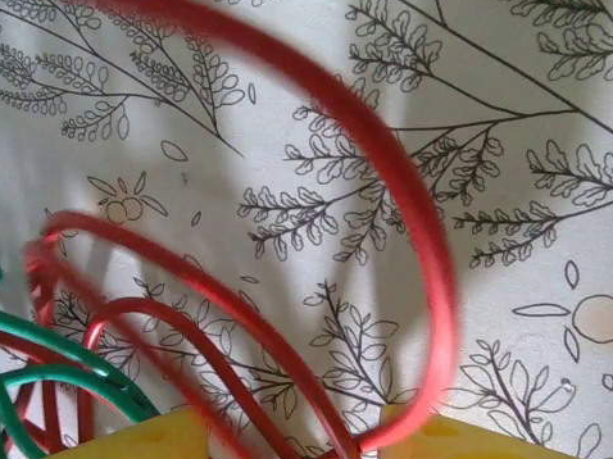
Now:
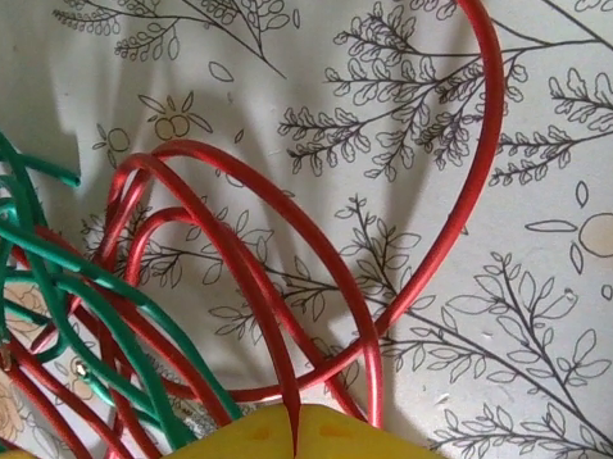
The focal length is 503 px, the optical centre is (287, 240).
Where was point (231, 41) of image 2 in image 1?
[184, 119]
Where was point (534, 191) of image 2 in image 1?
[519, 272]
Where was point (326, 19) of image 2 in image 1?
[283, 94]
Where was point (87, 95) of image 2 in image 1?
[34, 178]
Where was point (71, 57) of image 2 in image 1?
[15, 138]
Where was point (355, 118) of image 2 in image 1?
[320, 198]
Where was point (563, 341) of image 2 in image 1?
[564, 438]
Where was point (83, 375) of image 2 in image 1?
out of view
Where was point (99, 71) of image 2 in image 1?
[45, 152]
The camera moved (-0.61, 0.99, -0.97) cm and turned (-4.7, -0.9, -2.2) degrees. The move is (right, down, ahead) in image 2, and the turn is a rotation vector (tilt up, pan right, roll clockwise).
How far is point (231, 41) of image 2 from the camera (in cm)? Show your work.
Same point in image 1: (184, 119)
Lens distortion: small
With the camera's turn undone = (184, 119) rotated by (4.7, 0.9, 2.2) degrees = (195, 71)
Shift in x = 195 − 231 = -36 px
Pixels from centre = 195 − 287 = -92 px
Depth = (focal length × move right − pixels from centre × move ahead) / shift = (503 × (-0.61) − (-92) × (-0.97)) / (-36) = (-306.83 − 89.24) / (-36) = -396.07 / (-36) = 11.0 cm
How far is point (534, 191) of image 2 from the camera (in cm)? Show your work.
Same point in image 1: (519, 272)
Lens distortion: small
With the camera's turn undone = (519, 272) rotated by (4.7, 0.9, 2.2) degrees = (527, 240)
Shift in y = 240 − 191 = 49 px
Pixels from centre = 240 − 240 = 0 px
Depth = (focal length × move down − pixels from centre × move ahead) / shift = (503 × 0.99 − 0 × (-0.97)) / 49 = (497.97 − 0) / 49 = 497.97 / 49 = 10.2 cm
